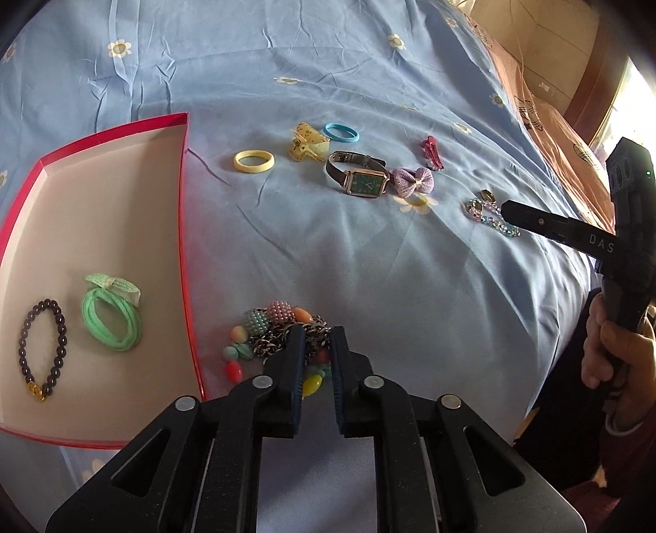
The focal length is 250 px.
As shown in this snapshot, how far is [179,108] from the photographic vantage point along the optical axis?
251 millimetres

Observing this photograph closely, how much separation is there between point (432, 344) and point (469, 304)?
0.146 feet

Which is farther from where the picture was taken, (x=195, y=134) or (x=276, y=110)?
(x=276, y=110)

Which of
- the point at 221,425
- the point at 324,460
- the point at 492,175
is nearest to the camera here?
the point at 221,425

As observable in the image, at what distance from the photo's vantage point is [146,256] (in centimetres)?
14.4

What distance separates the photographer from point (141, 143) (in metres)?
0.205

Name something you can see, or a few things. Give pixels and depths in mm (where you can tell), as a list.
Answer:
- box [137, 232]: 152 mm
- necklace [283, 336]

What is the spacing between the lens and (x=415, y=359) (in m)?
0.129

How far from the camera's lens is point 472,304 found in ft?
0.492

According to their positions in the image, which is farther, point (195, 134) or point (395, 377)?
point (195, 134)

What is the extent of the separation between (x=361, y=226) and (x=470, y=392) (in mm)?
139

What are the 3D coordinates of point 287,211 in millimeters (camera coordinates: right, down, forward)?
(-21, -43, 183)

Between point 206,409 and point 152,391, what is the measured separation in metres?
0.068

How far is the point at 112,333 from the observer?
0.359 feet

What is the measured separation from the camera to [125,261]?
0.453ft

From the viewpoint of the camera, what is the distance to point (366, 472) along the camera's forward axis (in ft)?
0.307

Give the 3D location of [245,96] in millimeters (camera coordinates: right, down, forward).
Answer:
(-96, -235, 275)

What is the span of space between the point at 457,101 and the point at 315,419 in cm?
72.0
